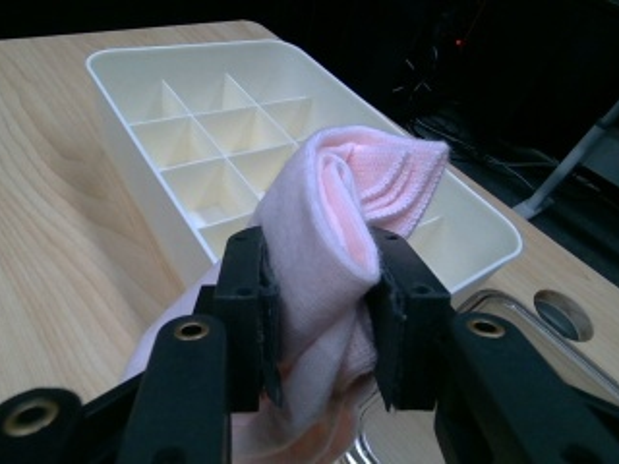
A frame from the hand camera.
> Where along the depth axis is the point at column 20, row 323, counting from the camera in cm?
roughly 23.1 cm
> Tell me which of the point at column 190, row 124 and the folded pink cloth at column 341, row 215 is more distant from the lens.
the point at column 190, row 124
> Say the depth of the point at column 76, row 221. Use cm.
roughly 29.1 cm
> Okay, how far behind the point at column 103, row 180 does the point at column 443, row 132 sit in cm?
roughly 157.0 cm
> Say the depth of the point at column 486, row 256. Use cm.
roughly 30.6 cm
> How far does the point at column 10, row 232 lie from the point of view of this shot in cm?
roughly 26.9 cm
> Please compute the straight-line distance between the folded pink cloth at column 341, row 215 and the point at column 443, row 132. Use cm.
roughly 194.8 cm
